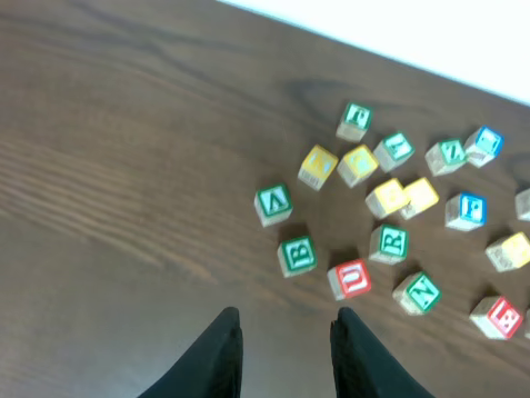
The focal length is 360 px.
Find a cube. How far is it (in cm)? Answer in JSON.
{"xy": [350, 281], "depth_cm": 34.9}
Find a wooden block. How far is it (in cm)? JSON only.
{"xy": [395, 150], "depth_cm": 40.4}
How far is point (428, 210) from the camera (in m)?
0.42
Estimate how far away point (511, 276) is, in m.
0.41
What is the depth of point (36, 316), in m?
0.33
